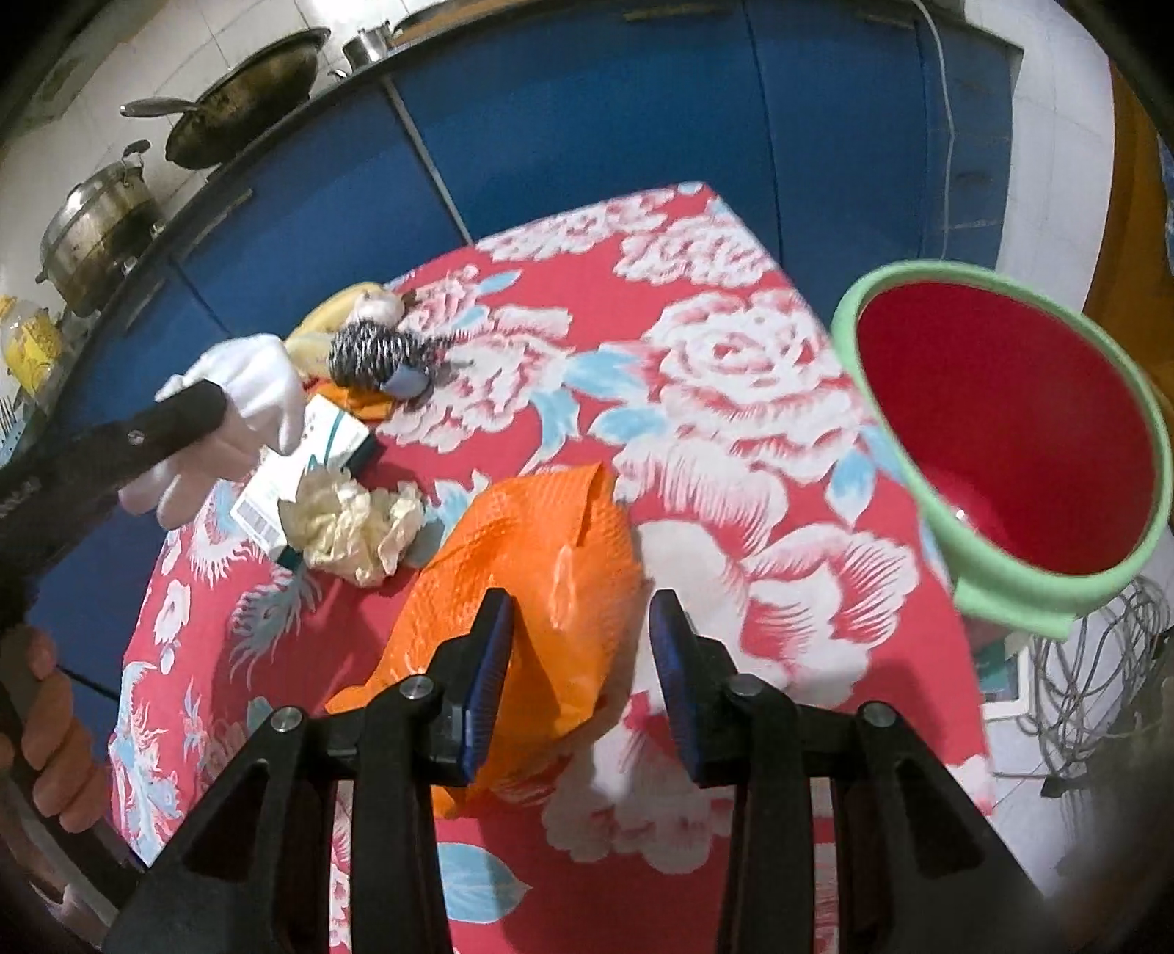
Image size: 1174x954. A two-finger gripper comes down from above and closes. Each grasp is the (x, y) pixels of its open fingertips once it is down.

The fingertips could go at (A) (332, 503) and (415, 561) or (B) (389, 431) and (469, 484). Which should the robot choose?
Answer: A

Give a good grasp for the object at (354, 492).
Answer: [[353, 474], [375, 623]]

